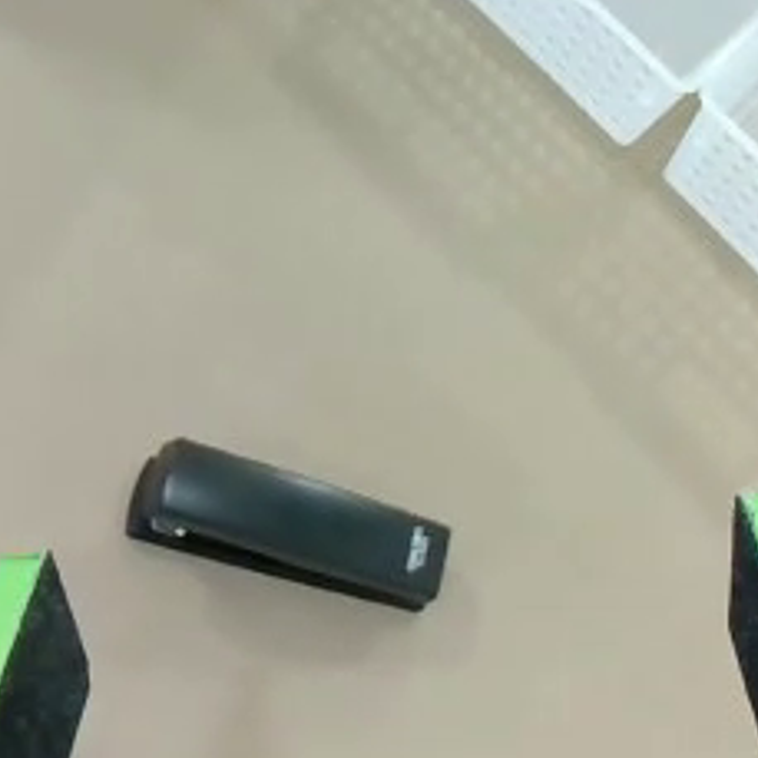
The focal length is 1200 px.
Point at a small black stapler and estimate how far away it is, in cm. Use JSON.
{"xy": [206, 501], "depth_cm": 40.6}
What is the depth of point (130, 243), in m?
0.50
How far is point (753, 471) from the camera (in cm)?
49.8
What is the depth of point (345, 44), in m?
0.56
